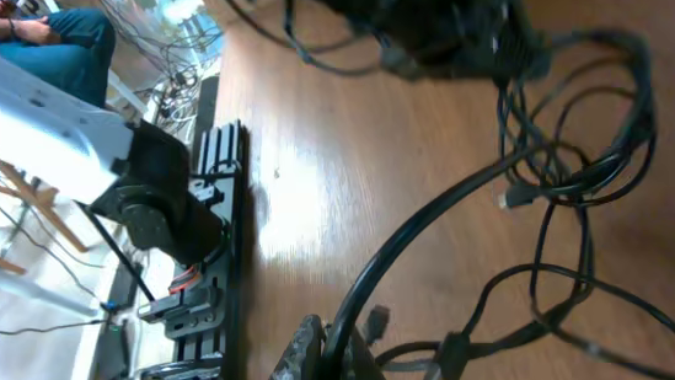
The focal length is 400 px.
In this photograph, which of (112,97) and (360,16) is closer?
(360,16)

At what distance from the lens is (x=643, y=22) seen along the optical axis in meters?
0.426

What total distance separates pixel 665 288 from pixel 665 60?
0.239m

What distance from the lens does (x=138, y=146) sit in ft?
1.066

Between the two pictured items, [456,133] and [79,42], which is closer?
[456,133]

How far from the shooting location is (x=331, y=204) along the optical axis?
43.9 cm

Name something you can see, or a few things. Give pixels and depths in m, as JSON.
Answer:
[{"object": "table", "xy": [348, 154], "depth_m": 0.472}]

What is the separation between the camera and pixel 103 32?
61.89 inches

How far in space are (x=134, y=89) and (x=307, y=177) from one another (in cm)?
251.1

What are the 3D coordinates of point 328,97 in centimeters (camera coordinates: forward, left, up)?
(54.9, 1.2, 12.7)

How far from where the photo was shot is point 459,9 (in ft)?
0.726

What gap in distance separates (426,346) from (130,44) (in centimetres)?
264.2

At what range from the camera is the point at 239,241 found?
1.451ft

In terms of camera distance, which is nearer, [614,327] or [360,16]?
[360,16]

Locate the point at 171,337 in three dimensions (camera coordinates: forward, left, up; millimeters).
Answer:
(380, 160, -142)

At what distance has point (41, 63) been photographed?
125.5 centimetres

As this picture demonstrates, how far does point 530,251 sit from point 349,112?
277mm

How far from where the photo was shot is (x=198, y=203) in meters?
0.396
